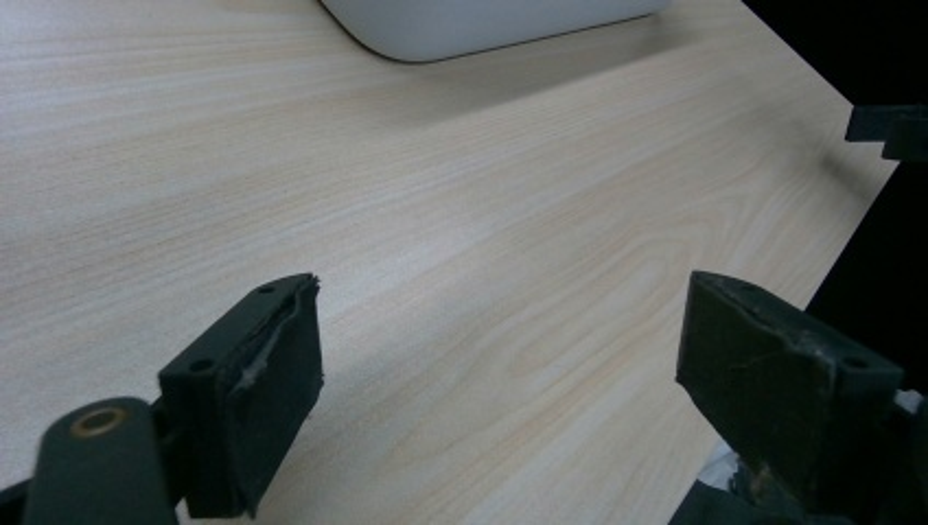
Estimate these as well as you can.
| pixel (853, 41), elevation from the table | 3 centimeters |
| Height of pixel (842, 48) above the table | 2 centimeters |
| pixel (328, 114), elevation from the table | 0 centimeters |
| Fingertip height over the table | 4 centimeters |
